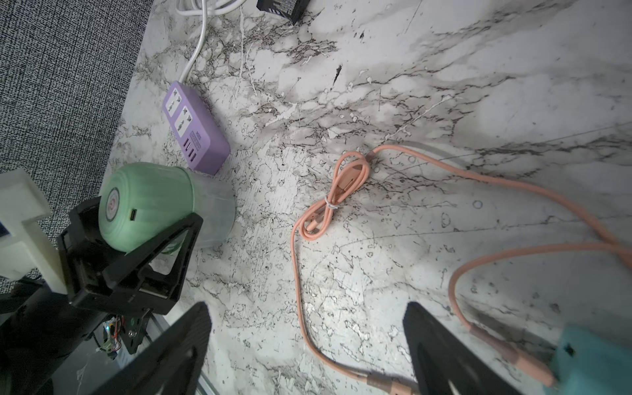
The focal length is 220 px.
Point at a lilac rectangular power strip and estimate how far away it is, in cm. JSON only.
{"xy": [200, 137], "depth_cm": 29.2}
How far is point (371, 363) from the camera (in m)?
0.177
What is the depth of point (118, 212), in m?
0.191
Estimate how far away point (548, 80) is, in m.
0.145
